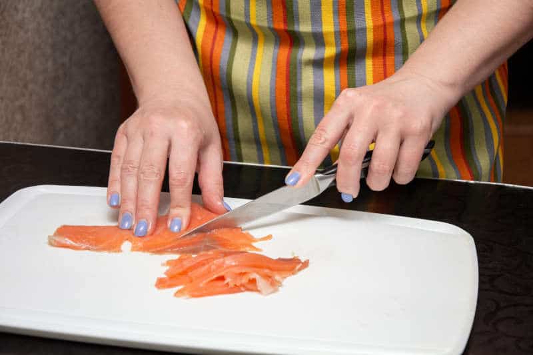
From the viewpoint of this photo, the raw salmon piece near <156, 239> is 1.060 m away.
The photo places the knife near <282, 198> at a depth of 1.103 m.
A straight line from the raw salmon piece near <156, 239> to the spot at pixel <443, 161> would be 0.417 m long.
Between the spot at pixel <443, 161> and the spot at pixel <131, 240>, the greater distance from the camera belongs to the spot at pixel <443, 161>.
In camera coordinates, the spot at pixel <416, 258> has a depth of 1.048 m.
